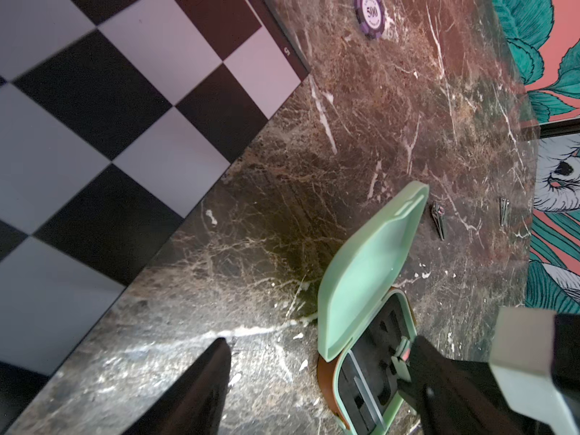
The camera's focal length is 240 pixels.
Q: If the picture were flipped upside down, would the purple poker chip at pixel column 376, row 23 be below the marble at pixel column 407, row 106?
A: yes
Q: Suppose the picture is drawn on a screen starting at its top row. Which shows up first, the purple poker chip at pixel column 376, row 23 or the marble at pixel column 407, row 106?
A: the purple poker chip
